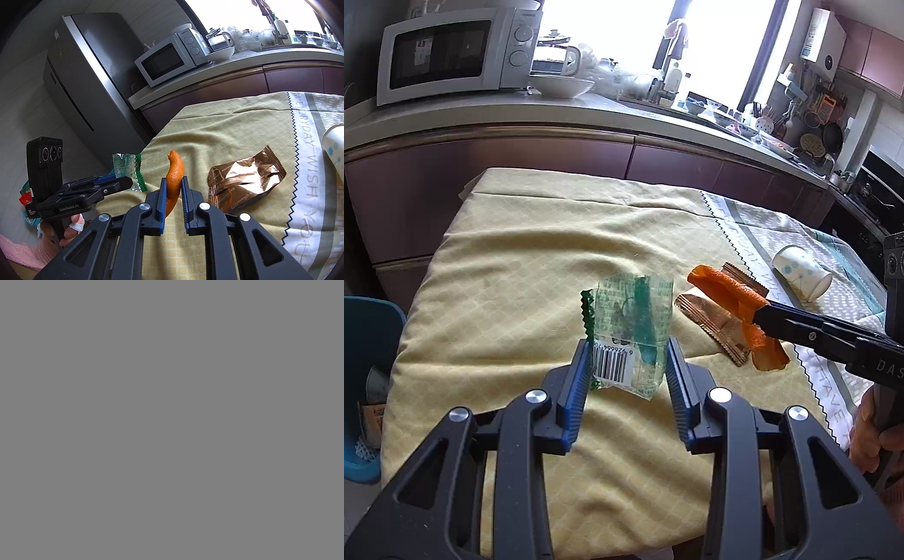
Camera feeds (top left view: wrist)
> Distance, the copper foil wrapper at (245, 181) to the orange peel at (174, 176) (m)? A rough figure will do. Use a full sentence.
The real-world distance between the copper foil wrapper at (245, 181) and the orange peel at (174, 176) is approximately 0.09 m.
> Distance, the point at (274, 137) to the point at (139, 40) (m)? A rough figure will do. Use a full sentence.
The real-world distance between the point at (274, 137) and the point at (139, 40) is approximately 1.33 m.
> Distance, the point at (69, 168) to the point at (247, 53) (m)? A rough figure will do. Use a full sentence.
The real-world distance between the point at (69, 168) and the point at (247, 53) is approximately 1.82 m.
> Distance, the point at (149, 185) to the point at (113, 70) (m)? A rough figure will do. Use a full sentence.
The real-world distance between the point at (149, 185) and the point at (113, 70) is approximately 0.80 m.
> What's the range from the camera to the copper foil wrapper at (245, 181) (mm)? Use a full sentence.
Seen from the camera, the copper foil wrapper at (245, 181) lies at a depth of 143 mm.
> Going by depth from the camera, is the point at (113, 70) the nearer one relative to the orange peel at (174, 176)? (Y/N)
N.
